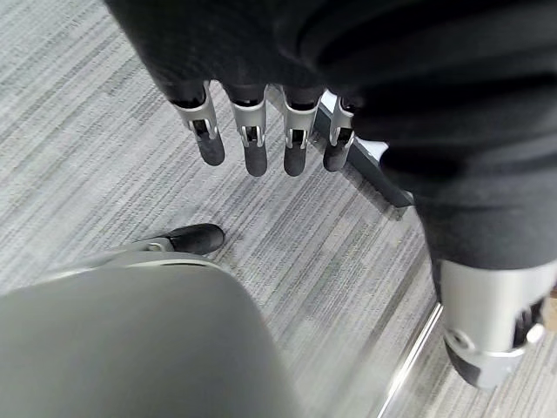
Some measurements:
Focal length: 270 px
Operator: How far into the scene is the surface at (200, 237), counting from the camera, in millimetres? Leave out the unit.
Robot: 489
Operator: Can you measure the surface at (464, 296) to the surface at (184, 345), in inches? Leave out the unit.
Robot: 4.7
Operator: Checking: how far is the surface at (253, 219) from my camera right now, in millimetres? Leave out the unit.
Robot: 568
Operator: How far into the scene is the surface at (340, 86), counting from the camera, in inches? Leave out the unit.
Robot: 2.4
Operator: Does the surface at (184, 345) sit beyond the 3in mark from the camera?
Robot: yes
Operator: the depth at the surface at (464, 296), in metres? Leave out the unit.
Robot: 0.072
